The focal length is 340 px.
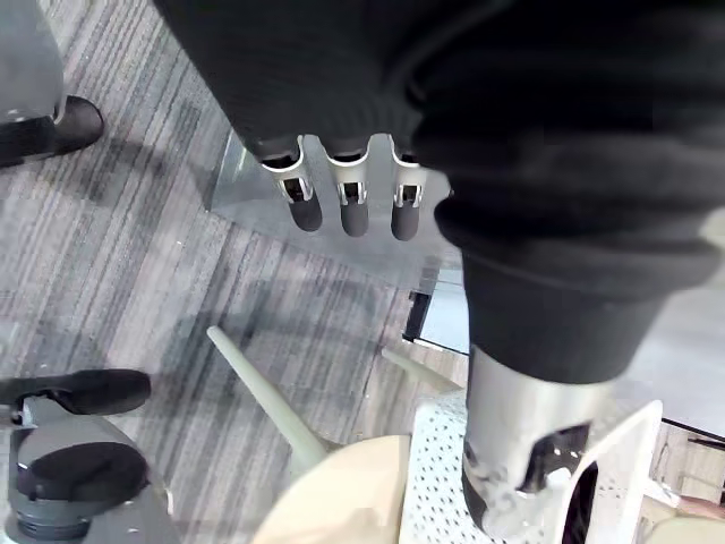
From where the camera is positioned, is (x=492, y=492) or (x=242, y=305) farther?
(x=242, y=305)

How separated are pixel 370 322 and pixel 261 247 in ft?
0.98

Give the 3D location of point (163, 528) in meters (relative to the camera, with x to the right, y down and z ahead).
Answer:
(-0.154, 0.183, 0.253)

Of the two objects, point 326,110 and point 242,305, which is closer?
point 326,110

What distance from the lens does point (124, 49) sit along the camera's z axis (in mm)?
473

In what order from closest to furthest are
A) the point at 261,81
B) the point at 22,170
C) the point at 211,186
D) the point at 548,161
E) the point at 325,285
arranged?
the point at 548,161
the point at 261,81
the point at 22,170
the point at 211,186
the point at 325,285

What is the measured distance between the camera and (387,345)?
81.6 cm

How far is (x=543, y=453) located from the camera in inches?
2.71

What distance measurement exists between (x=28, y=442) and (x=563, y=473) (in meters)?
0.37

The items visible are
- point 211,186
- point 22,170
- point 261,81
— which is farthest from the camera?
point 211,186

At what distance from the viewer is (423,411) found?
1.094 ft

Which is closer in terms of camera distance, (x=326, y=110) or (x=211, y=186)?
(x=326, y=110)

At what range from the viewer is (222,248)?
0.57 metres

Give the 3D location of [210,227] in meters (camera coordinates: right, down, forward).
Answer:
(-0.264, -0.090, 0.559)

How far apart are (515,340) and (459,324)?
0.73m

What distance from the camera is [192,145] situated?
534 mm

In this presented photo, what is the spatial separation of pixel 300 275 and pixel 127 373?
1.014ft

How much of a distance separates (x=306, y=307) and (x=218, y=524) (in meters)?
0.42

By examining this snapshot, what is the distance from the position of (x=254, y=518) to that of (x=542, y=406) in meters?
0.77

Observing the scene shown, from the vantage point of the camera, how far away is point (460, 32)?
0.04 m

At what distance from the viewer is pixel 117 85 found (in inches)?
18.62

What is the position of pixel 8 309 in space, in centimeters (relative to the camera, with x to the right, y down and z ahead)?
(-46.7, 3.5, 43.5)

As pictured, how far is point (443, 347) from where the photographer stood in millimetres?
791
